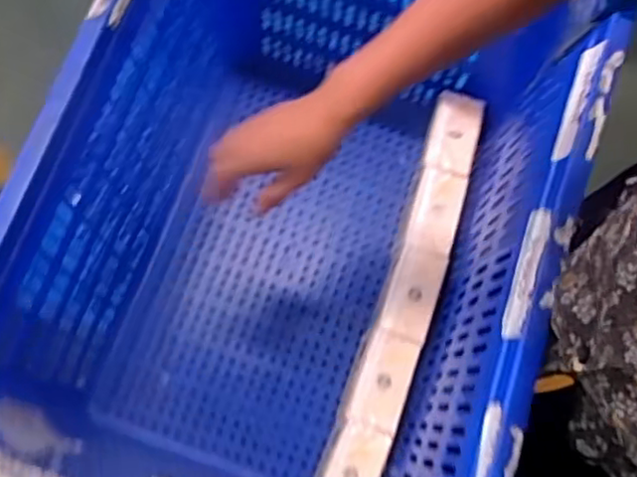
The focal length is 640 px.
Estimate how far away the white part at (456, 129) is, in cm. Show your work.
Opposite edges: (463, 95), (444, 171)
True span ≈ 11.1 cm
Span in the image = sqrt((463 - 444)^2 + (171 - 95)^2) = 78 px
Distance = focal length * true span / span in the image = 640 * 11.1 / 78 = 91.1 cm
